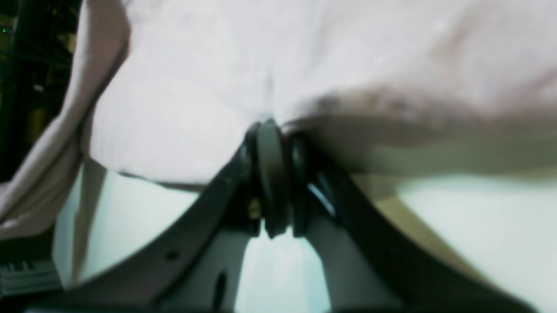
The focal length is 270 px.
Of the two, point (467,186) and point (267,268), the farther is point (267,268).
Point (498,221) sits 7.5 cm from the camera.
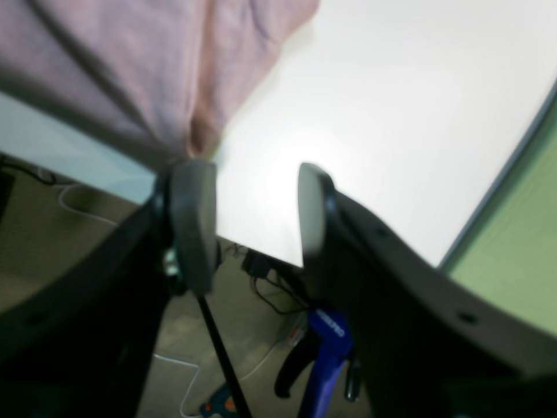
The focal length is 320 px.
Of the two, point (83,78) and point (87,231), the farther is point (87,231).
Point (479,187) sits 21.5 cm from the camera.
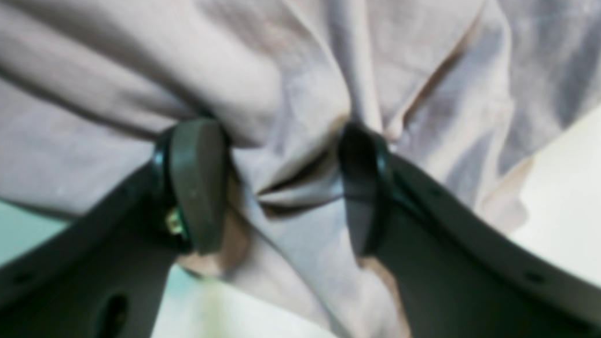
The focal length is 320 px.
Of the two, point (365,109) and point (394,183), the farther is point (365,109).
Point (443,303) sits 7.1 cm from the camera.
